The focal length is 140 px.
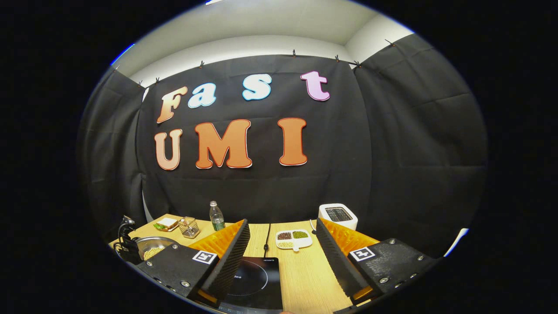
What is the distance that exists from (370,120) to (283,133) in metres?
0.638

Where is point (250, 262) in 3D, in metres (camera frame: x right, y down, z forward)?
(-0.095, 0.373, 0.328)

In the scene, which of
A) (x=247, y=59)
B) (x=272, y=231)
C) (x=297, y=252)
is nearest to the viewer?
(x=297, y=252)

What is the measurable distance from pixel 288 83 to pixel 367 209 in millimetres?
1121

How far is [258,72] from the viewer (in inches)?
30.16

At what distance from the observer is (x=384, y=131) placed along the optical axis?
705mm

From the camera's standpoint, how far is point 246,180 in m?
0.774

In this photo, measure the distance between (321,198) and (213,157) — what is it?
699 millimetres

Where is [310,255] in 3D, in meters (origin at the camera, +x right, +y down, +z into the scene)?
(0.113, 0.398, 0.390)

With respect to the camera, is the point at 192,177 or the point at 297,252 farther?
the point at 192,177

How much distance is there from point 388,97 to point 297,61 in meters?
0.707

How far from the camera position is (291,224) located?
2.228 feet

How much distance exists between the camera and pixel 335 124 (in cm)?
79.3

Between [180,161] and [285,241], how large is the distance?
2.636ft

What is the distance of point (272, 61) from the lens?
771mm

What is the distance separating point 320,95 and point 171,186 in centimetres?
122.7

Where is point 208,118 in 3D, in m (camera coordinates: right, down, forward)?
(-0.443, -0.293, 0.750)

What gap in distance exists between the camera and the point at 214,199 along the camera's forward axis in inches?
30.21

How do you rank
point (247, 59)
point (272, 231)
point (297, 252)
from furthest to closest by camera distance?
1. point (247, 59)
2. point (272, 231)
3. point (297, 252)

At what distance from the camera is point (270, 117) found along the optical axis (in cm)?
77.6

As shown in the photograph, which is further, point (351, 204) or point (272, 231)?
point (351, 204)

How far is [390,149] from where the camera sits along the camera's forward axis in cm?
67.2

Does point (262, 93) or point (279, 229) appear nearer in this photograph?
point (279, 229)
